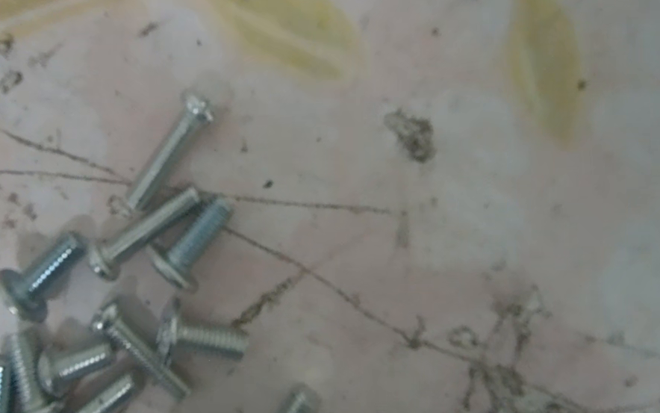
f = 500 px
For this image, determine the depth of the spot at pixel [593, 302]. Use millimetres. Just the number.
99

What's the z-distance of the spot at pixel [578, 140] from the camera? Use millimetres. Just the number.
93

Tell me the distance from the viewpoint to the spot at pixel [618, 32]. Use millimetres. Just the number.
90

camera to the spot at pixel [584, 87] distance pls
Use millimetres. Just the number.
91

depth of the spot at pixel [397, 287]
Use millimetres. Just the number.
96

